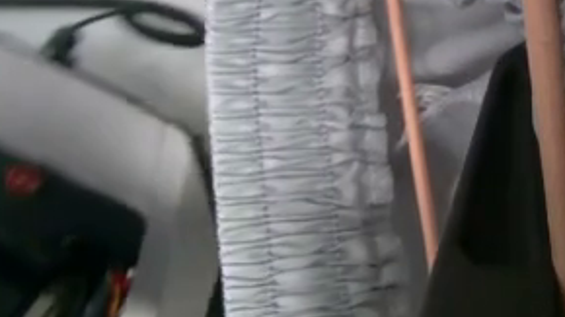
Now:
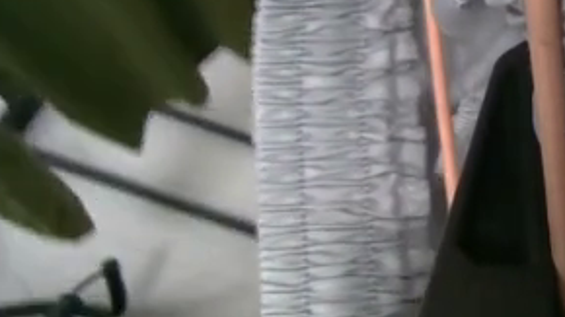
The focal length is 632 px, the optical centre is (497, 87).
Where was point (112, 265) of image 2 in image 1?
out of view
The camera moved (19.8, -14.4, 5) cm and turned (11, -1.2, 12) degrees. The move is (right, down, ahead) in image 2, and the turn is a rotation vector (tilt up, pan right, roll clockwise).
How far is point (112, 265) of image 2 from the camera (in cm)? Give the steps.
In image 1: out of view, so can't triangulate
Estimated depth ~ 98.3 cm
